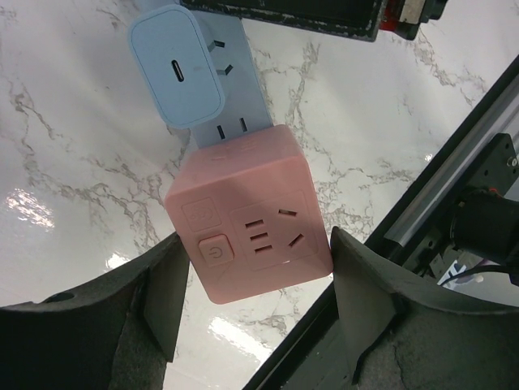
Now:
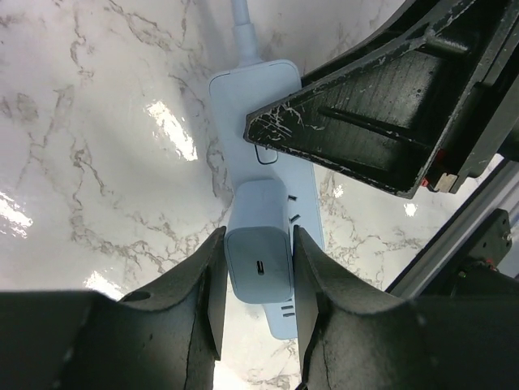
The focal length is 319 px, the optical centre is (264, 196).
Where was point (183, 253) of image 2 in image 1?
[147, 193]
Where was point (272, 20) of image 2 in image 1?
out of view
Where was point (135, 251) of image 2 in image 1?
[97, 194]
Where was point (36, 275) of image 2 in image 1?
[1, 221]
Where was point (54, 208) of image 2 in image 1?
[5, 154]
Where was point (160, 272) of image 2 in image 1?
[126, 214]
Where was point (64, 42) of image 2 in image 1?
out of view
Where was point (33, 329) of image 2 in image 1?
on the gripper
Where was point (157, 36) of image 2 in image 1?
out of view
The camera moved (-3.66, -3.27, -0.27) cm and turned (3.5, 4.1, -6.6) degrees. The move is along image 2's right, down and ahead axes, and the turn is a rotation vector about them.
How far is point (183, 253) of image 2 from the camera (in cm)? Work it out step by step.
In image 1: (147, 193)
Lens distortion: small
Corrected for the turn = (147, 193) rotated by (-3.5, -4.1, 6.6) degrees = (120, 197)
Shift in x = 120 − 183 = -63 px
Pixels from centre = 120 − 264 = -144 px
Depth = (focal length × move right − pixels from centre × move ahead) / shift = (319 × (-3.66) − (-144) × (-0.27)) / (-63) = (-1167.54 − 38.88) / (-63) = -1206.42 / (-63) = 19.1 cm
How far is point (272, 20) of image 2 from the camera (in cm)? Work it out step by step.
In image 1: out of view, so can't triangulate
Depth ≈ 18.1 cm
